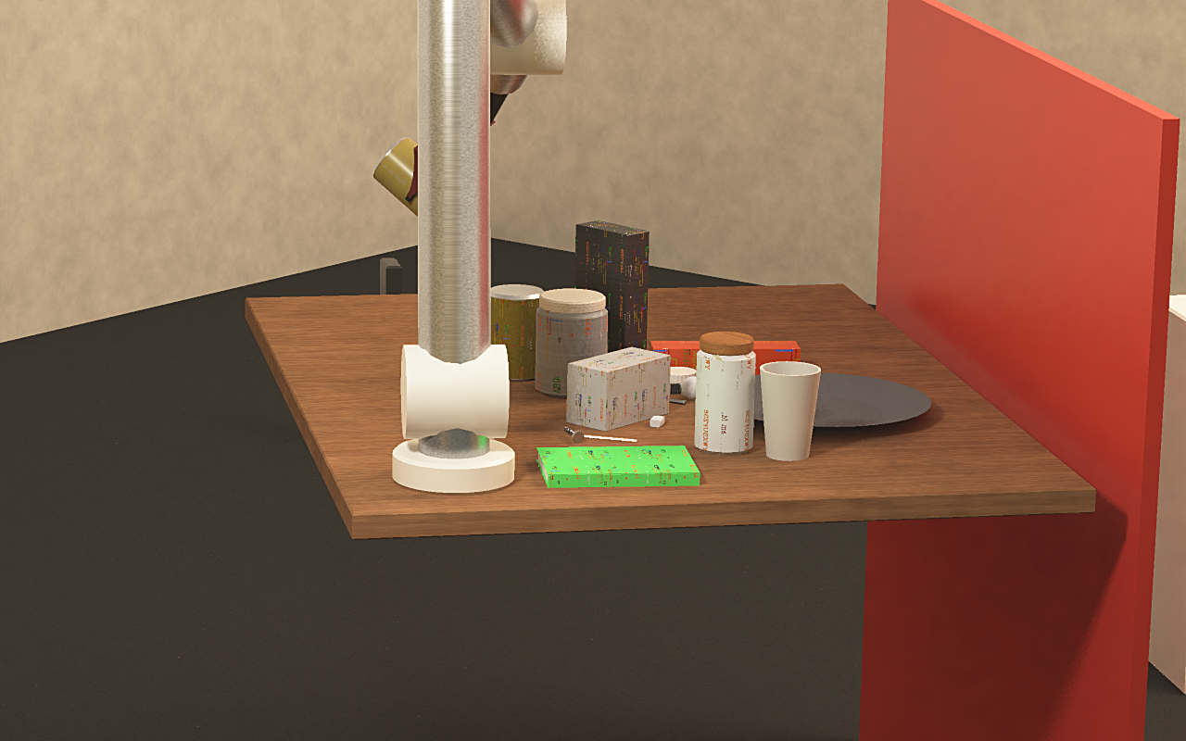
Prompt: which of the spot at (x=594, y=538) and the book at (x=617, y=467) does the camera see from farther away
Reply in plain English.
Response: Farther: the spot at (x=594, y=538)

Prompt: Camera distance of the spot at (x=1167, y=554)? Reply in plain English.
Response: I'd estimate 18.5 feet.

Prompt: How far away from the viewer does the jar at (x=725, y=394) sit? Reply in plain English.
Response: It's about 13.9 feet away.

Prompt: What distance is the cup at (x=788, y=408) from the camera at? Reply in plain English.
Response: That's 13.8 feet.

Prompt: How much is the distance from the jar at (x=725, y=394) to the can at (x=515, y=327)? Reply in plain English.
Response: It comes to 1.4 feet.

